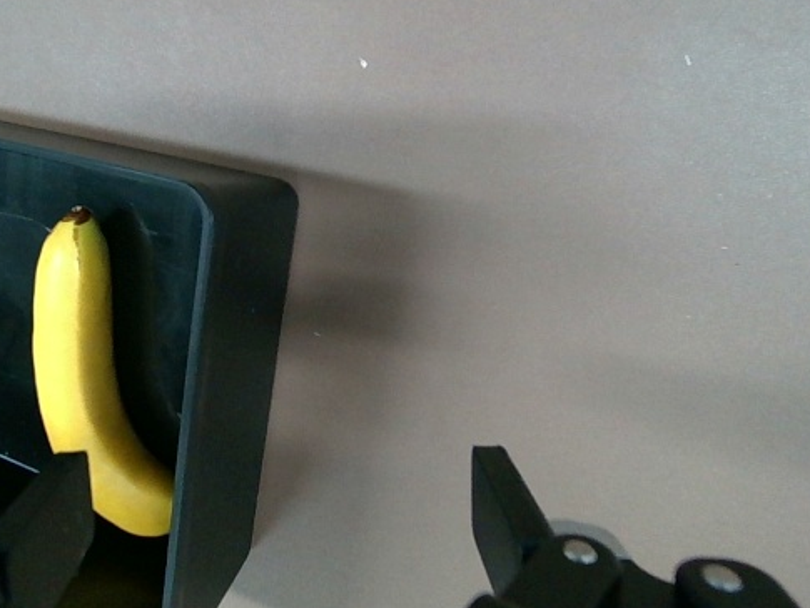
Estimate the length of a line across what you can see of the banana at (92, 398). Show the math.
Real size: about 16.5 cm
Endpoints: (47, 237), (130, 532)
Apparent size = sqrt((130 - 47)^2 + (532 - 237)^2) = 306 px
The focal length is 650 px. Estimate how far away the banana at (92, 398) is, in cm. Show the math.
Distance from the camera = focal length * real size / apparent size = 650 * 16.5 / 306 = 35.0 cm
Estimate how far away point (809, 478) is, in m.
0.259
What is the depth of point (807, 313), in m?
0.251
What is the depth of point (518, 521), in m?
0.115
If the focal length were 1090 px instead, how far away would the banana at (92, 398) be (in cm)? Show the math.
Distance from the camera = focal length * real size / apparent size = 1090 * 16.5 / 306 = 58.8 cm
